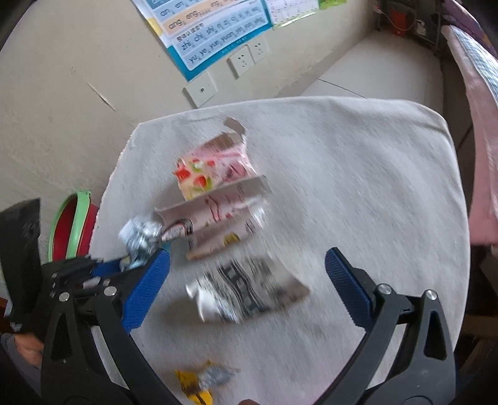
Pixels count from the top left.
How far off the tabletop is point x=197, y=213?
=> about 3.6 centimetres
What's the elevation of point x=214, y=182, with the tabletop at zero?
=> about 3.0 centimetres
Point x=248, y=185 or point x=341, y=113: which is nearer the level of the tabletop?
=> point x=341, y=113
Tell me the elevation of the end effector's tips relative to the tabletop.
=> about 4.4 centimetres
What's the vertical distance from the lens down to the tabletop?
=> about 17.2 centimetres
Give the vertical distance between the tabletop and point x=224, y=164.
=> about 3.2 centimetres
